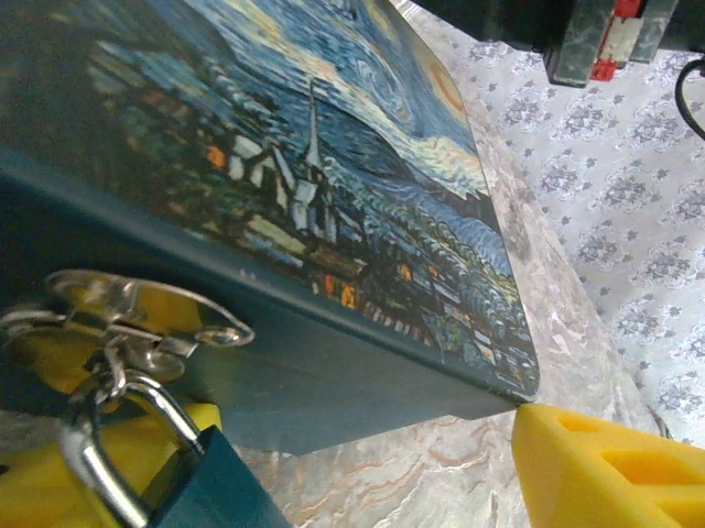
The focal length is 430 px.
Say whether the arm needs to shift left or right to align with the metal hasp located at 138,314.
Left.

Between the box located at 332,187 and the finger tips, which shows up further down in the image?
The finger tips.

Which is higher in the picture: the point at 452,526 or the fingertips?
The fingertips.

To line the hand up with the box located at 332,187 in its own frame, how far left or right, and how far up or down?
0.005 meters to the left; 0.051 meters up.

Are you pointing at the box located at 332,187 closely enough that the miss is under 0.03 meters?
No.

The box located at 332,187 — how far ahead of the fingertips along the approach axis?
Roughly 0.006 meters.

